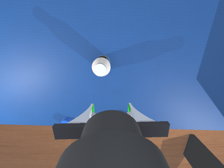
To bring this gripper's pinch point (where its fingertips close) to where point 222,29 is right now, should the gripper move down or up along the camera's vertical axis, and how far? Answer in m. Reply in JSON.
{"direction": "up", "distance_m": 0.207}

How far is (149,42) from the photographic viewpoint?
36.3 cm

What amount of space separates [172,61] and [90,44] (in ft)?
0.93

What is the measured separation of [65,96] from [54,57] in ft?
0.47

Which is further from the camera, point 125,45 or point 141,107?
point 141,107

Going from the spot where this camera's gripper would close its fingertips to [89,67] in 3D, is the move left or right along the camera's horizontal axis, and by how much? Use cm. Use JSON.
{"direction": "left", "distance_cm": 7.6}

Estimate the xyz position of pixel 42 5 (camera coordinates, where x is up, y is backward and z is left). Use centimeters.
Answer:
(23.0, -32.4, 20.2)

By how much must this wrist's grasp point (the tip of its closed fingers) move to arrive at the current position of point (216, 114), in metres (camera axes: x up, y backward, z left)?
(-0.090, -0.292, -0.428)

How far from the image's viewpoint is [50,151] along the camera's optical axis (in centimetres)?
133.2

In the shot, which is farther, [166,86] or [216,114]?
[216,114]

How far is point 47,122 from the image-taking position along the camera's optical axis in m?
0.45

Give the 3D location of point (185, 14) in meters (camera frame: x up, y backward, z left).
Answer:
(0.212, -0.339, -0.223)

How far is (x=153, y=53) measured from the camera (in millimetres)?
374

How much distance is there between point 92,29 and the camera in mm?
347

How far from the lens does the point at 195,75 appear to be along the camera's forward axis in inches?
15.77

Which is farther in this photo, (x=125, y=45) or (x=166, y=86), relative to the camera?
(x=166, y=86)

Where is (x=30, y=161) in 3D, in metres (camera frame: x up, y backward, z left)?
(-0.951, -1.373, 1.011)

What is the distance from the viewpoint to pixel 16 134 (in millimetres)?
1245

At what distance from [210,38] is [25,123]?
2.435ft

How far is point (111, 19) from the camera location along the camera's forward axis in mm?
340

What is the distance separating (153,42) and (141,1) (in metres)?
0.12

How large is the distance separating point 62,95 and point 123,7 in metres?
0.36

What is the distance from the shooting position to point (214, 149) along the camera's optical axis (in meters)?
1.38

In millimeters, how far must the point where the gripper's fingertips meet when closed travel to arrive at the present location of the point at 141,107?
304

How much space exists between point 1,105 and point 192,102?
0.73 meters
